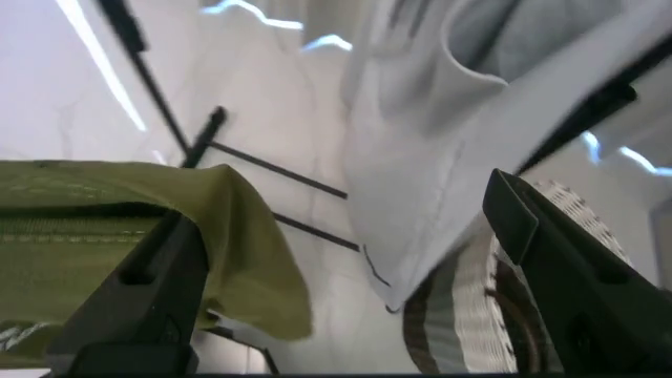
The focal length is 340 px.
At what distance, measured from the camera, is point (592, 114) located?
1.327 feet

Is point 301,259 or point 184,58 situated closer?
point 301,259

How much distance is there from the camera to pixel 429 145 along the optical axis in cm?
40.9

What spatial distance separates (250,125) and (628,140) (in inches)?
52.58

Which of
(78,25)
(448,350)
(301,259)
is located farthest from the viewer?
(78,25)

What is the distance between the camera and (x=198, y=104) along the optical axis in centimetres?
115.4

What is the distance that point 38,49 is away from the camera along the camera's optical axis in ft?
3.733

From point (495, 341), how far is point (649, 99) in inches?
41.25

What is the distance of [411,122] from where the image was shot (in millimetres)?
432

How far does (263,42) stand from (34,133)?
80.1 centimetres

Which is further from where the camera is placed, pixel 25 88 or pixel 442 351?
pixel 25 88

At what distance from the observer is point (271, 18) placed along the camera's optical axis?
130.9 centimetres

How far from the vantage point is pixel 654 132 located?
117.8 centimetres

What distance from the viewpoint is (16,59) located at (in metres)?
1.113

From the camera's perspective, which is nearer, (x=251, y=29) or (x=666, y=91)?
(x=666, y=91)

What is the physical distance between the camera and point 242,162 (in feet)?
3.573

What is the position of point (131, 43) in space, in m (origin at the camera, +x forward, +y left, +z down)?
(0.626, 0.375, -0.270)

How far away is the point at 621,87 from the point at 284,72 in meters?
1.055

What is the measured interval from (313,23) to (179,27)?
19.85 inches

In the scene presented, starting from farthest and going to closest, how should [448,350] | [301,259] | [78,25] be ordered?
[78,25]
[301,259]
[448,350]

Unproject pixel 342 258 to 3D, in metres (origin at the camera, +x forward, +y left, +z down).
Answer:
(1.018, -0.028, 0.211)

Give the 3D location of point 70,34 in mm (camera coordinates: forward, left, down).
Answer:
(1179, 923, -543)

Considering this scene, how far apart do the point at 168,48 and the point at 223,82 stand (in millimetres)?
244
